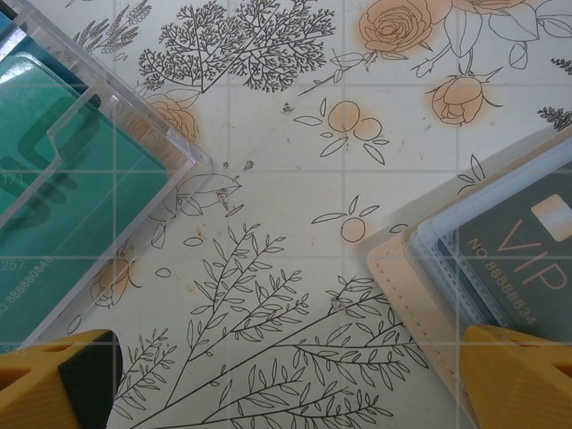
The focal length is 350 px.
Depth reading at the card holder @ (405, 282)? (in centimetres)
10.7cm

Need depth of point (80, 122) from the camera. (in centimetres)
11.2cm

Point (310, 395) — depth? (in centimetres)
10.8cm

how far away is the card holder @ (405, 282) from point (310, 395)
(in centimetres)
4.5cm

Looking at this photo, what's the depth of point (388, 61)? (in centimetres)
13.0cm

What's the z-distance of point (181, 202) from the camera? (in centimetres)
13.4cm

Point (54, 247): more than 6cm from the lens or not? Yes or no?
yes

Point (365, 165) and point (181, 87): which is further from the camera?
point (181, 87)

